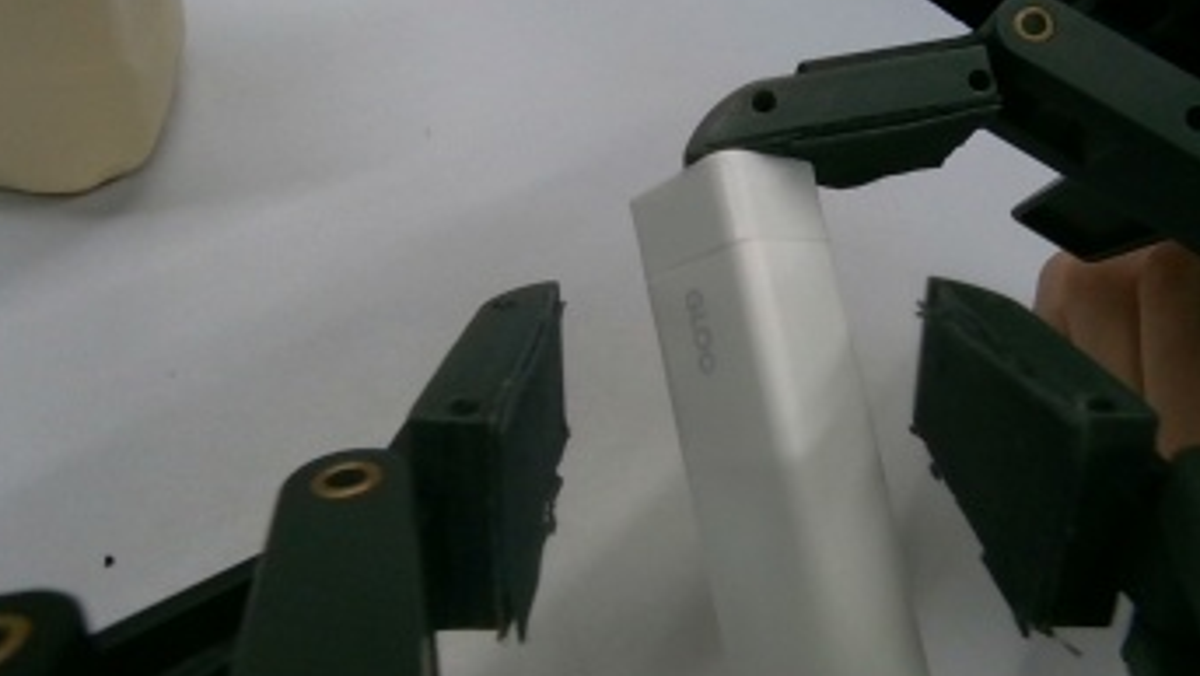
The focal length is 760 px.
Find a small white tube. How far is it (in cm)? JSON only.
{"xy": [816, 628], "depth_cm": 7.3}
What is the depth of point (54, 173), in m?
0.177
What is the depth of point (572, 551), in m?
0.175
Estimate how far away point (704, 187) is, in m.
0.080
